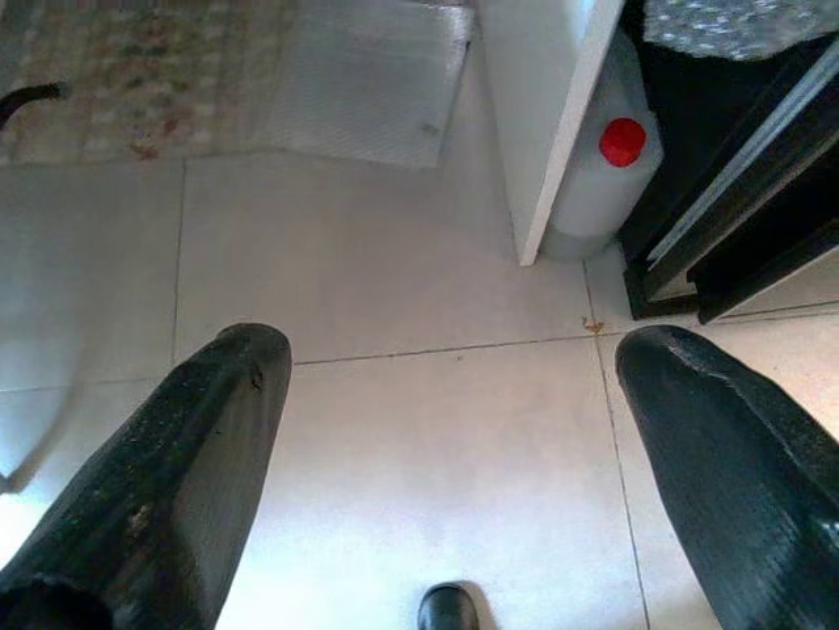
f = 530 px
Input: Give your best guess for how wide the red cap is. Round it.
Output: roughly 4cm
